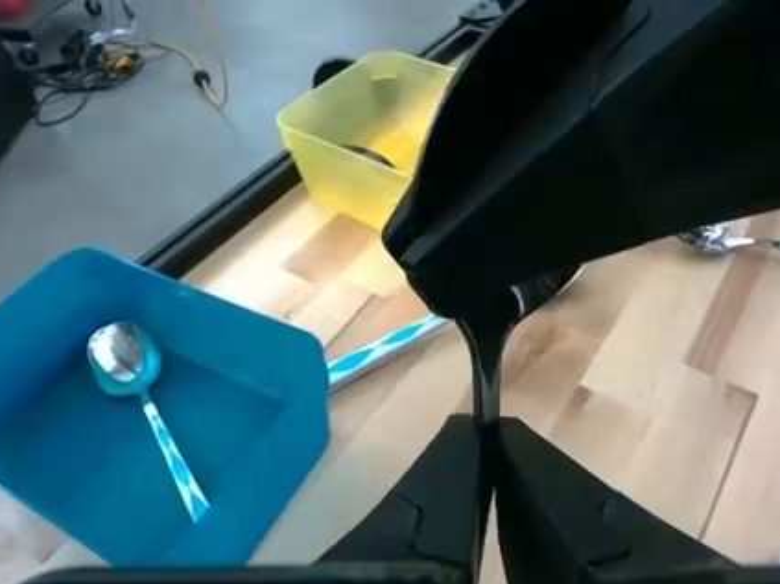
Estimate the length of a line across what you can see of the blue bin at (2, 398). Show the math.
Real size ≈ 13.9 cm
Opposite edges: (44, 515), (195, 289)
Size in the image = √((195 - 44)² + (515 - 289)²) = 272 px
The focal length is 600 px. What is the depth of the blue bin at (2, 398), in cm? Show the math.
Distance from the camera = focal length × real size / size in the image = 600 × 13.9 / 272 = 30.7 cm
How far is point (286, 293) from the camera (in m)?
0.400
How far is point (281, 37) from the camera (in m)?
2.611
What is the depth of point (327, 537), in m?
0.292
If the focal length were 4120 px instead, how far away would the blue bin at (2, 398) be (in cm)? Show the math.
Distance from the camera = focal length × real size / size in the image = 4120 × 13.9 / 272 = 210.5 cm
